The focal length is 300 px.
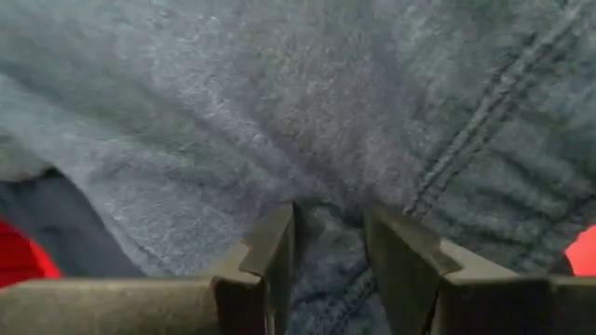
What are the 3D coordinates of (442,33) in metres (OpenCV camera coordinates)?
(0.042, -0.038, 0.084)

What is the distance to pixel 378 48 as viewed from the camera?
9.1 cm

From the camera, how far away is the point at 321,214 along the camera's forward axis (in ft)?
0.339

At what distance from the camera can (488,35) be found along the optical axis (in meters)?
0.082

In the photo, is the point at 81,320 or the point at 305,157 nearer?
the point at 81,320

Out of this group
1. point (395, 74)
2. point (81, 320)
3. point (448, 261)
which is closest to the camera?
point (81, 320)

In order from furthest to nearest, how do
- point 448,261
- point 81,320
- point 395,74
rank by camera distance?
point 395,74, point 448,261, point 81,320

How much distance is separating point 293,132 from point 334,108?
1.5 centimetres

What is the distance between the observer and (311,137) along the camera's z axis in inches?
3.84

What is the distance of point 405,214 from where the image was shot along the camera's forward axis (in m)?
0.095

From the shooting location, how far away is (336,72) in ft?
0.308

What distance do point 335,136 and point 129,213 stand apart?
0.263 feet

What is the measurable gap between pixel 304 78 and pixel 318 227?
1.94 inches

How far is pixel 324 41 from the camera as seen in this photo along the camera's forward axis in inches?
3.67

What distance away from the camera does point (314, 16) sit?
3.64 inches

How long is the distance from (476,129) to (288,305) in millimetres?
75

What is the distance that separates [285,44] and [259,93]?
18 mm

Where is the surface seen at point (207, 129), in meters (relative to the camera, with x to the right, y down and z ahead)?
(-0.031, -0.014, 0.107)

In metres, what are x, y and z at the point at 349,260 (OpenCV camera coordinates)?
(0.018, 0.031, 0.101)

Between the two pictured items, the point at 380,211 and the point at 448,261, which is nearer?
the point at 448,261

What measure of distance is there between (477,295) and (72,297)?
57 millimetres

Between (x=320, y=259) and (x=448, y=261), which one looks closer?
(x=448, y=261)

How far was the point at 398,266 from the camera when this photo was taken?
7.8 centimetres
